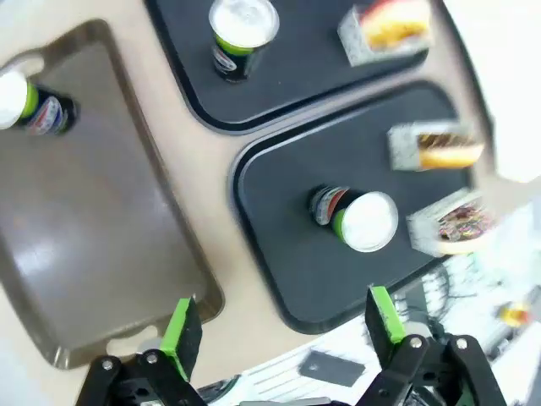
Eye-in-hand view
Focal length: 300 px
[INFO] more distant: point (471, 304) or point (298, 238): Point (471, 304).
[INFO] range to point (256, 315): 383 millimetres.
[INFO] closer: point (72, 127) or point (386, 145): Point (72, 127).
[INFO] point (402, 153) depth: 349 millimetres.
